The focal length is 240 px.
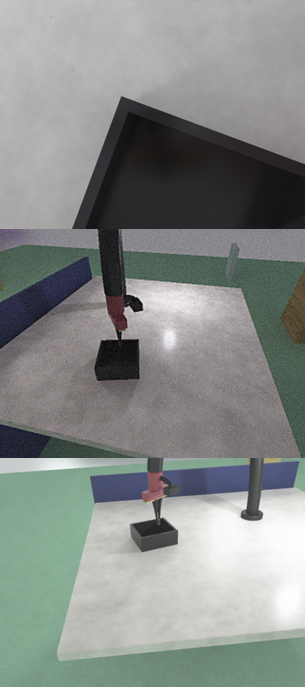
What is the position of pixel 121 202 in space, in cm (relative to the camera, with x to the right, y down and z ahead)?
(-2.4, 6.7, 18.5)

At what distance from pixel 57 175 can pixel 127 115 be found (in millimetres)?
92

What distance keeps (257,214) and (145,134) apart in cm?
10.3

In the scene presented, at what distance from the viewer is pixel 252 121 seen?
186mm

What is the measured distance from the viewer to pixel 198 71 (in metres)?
0.187

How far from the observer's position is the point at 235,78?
0.187 meters

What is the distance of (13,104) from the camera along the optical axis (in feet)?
0.624

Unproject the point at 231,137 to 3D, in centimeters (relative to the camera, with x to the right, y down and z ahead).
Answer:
(4.3, 1.2, 13.2)

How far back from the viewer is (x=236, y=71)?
18.7 centimetres

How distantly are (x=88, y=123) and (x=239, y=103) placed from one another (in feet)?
0.384

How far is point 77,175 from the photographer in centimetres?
18.9

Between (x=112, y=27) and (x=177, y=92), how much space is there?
2.78 inches

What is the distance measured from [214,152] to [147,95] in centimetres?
6.6

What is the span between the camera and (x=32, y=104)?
0.190 meters

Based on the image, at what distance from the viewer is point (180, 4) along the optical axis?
188 mm

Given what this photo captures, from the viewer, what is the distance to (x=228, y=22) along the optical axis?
0.613 ft

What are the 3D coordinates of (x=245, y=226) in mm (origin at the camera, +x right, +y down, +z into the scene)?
(70, 84, 183)

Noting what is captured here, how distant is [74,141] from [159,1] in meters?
0.126
